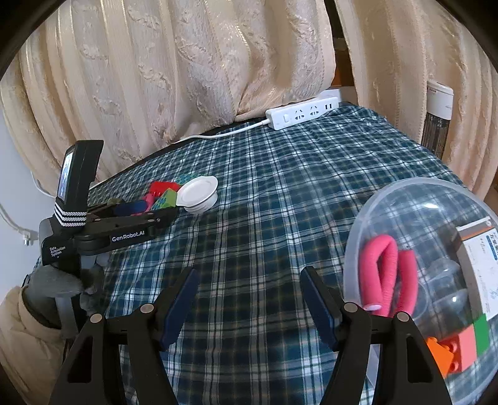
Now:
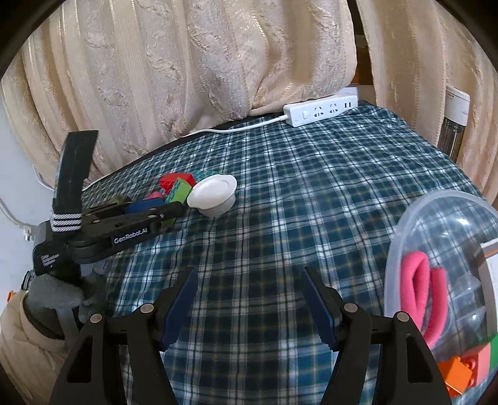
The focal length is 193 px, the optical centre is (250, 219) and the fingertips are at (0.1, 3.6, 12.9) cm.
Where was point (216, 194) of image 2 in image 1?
[200, 193]
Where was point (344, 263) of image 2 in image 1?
[311, 249]
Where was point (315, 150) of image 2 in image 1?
[293, 151]
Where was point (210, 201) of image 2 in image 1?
[194, 199]
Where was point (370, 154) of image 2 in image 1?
[346, 151]
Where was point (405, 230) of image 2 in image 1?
[368, 214]
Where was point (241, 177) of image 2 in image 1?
[224, 178]
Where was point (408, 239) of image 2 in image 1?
[376, 225]
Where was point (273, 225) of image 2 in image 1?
[249, 218]
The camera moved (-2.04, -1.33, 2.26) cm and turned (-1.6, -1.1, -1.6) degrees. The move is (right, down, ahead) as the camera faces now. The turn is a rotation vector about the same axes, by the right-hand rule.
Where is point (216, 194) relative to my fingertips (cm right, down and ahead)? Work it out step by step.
In image 1: (200, 193)
Lens distortion: too large to triangulate
Depth ~ 22.8 cm
Right of the camera = (x - centre x) * depth / focal length = (216 - 250) * 22.8 / 193 = -4.0 cm
Down from the camera = (y - centre y) * depth / focal length = (194 - 219) * 22.8 / 193 = -3.0 cm
Offset = (right, down, depth) - fingertips = (-4.0, -3.0, 22.8) - (0.1, 3.6, 12.9) = (-4.1, -6.6, 9.9) cm
Between the fingers? no
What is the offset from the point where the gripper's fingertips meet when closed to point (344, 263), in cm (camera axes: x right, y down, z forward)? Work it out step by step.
In image 1: (311, 249)
Lens distortion: too large to triangulate
Depth ~ 14.6 cm
Right of the camera ~ 7.9 cm
Down from the camera ~ 3.7 cm
Offset = (right, down, depth) - fingertips = (7.9, 3.7, 14.6) - (0.1, 3.6, 12.9) = (7.8, 0.1, 1.7) cm
Between the fingers? no
